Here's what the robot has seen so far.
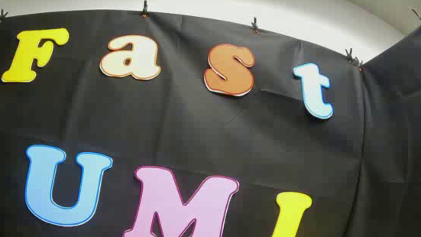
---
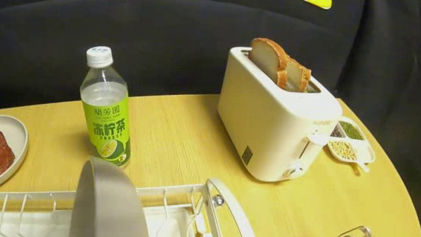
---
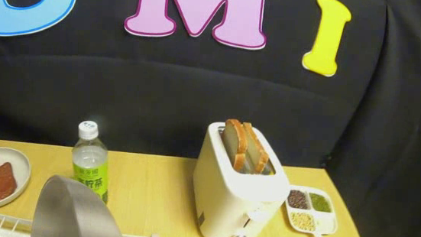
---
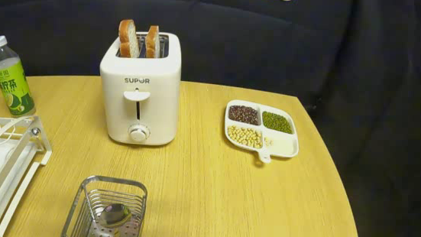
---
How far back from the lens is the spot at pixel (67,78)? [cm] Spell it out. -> fifty-nine centimetres
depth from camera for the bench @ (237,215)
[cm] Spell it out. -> thirty-five centimetres
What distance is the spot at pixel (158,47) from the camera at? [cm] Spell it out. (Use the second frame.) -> fifty-four centimetres
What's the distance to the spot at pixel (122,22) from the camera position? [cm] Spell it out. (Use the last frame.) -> thirty-nine centimetres
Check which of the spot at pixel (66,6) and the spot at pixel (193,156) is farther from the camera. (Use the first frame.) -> the spot at pixel (66,6)
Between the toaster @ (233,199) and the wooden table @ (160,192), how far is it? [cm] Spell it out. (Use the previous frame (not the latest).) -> twenty-one centimetres
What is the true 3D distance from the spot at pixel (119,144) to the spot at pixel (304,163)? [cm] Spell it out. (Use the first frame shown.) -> sixty-eight centimetres
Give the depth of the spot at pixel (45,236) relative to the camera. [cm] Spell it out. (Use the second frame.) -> twenty-three centimetres
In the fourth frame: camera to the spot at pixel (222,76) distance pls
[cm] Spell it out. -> seventy-nine centimetres
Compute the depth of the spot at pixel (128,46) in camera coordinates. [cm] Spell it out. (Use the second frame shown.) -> fifty-one centimetres
